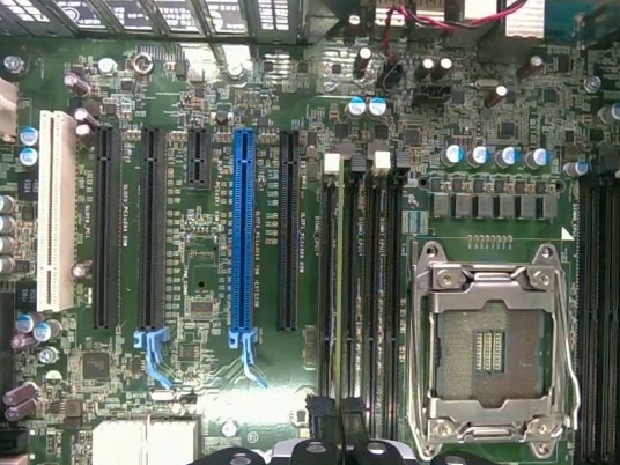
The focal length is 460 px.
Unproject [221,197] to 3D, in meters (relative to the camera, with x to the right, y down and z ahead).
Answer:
(-0.041, -0.016, 0.212)

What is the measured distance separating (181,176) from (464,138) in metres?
0.135

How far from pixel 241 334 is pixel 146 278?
50mm

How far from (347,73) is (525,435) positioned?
0.190 m

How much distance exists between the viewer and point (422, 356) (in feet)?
0.694

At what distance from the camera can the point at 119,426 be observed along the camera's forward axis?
201 millimetres

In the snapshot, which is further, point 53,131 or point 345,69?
point 345,69

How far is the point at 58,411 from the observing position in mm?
205

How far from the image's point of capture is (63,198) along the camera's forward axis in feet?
0.651

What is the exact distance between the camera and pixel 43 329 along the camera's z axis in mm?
200

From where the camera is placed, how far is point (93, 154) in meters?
0.209

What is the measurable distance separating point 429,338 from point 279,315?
0.233 ft

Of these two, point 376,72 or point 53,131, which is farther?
point 376,72

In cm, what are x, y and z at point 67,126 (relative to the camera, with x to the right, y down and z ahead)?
(-10.6, -4.6, 19.9)

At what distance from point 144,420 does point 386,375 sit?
0.374ft

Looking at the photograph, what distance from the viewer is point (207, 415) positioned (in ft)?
0.686

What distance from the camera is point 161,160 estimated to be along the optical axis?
0.681 ft

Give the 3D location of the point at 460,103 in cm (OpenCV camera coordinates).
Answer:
(7.2, -6.1, 21.7)

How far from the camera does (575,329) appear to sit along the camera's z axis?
0.217 meters

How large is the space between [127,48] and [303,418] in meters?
0.190
